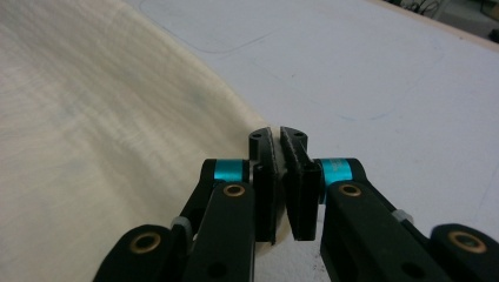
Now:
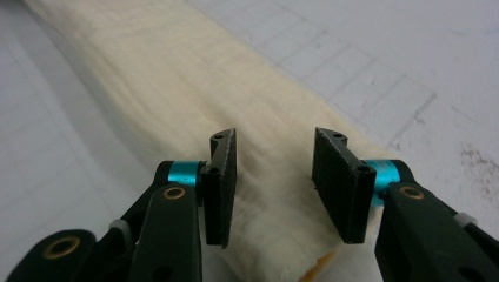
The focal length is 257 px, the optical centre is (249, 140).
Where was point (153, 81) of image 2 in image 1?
[21, 164]
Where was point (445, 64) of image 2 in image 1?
[326, 150]
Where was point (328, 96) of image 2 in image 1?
hidden
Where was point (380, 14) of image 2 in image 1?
[279, 94]
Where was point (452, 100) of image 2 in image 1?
hidden
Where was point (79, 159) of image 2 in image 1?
out of view
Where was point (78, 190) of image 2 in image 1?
out of view
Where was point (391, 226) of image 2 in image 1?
on the gripper
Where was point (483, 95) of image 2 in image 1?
hidden
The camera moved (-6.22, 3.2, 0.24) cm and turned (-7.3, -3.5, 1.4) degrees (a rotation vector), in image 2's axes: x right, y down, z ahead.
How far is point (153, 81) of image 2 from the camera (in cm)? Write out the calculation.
Same point in image 1: (21, 164)
Lens distortion: small
With the camera's turn undone = (21, 164) rotated by (7.3, 3.5, -1.4) degrees = (49, 136)
Disparity in x = 49 - 153 = -104 px
Pixels from centre = 49 - 249 = -200 px
Depth = (focal length * move right - pixels from centre * move ahead) / disparity = (257 * (-6.22) - (-200) * 0.24) / (-104) = (-1598.54 - (-48)) / (-104) = -1550.54 / (-104) = 14.9 cm
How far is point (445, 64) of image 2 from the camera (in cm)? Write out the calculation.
Same point in image 1: (326, 150)
Lens distortion: small
With the camera's turn undone = (326, 150) rotated by (7.3, 3.5, -1.4) degrees = (344, 115)
Disparity in x = 344 - 445 = -101 px
Pixels from centre = 344 - 249 = 95 px
Depth = (focal length * move right - pixels from centre * move ahead) / disparity = (257 * (-6.22) - 95 * 0.24) / (-101) = (-1598.54 - 22.8) / (-101) = -1621.34 / (-101) = 16.1 cm
